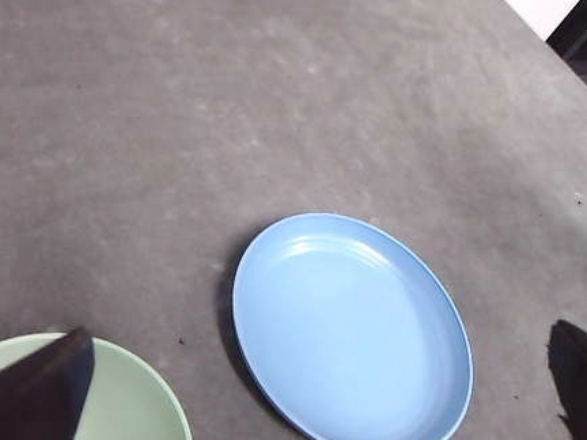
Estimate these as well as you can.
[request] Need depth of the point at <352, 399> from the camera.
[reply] That's 44.4 centimetres.
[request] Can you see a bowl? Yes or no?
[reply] yes
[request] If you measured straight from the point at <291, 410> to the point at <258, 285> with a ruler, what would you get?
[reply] Roughly 9.5 centimetres.
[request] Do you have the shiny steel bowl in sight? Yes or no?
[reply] no
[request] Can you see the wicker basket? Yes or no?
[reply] no
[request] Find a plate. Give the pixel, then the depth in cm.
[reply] <348, 334>, 47.9 centimetres
